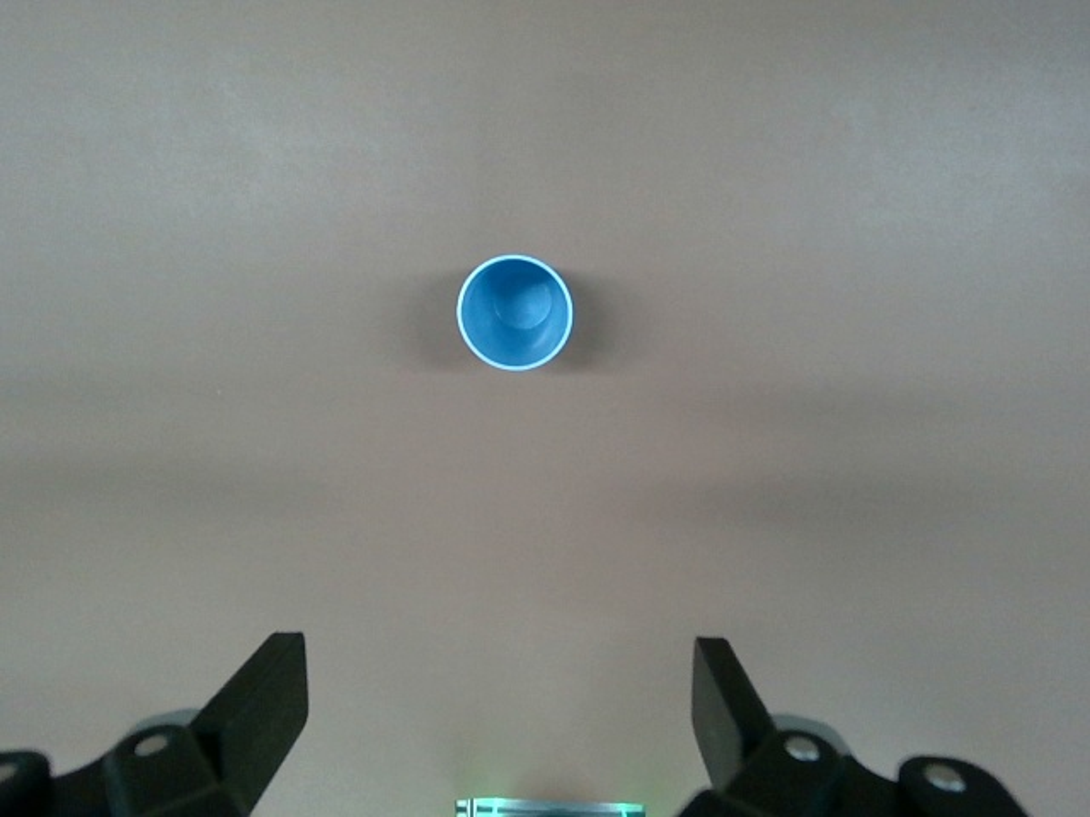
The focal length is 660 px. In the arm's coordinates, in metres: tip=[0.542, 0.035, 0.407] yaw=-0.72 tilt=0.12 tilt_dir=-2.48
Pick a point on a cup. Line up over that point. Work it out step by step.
Cup: at (516, 314)
Going straight down, the gripper lands at: (541, 372)
Error right in the picture ≈ -0.019 m
Error up in the picture ≈ 0.049 m
Picture right, in the arm's axes = (cos(yaw), sin(yaw)) = (cos(-0.72), sin(-0.72)) = (0.752, -0.659)
Picture up, in the arm's axes = (-sin(yaw), cos(yaw)) = (0.659, 0.752)
Move = error right · picture right + error up · picture up = -0.019 · (0.752, -0.659) + 0.049 · (0.659, 0.752) = (0.018, 0.049) m
New position = tip + move = (0.542, 0.035) + (0.018, 0.049) = (0.560, 0.084) m
Distance to move = √(0.018² + 0.049²) = 0.052 m
Already lined up (within 0.02 m)? 0.052 ≥ 0.02, so no
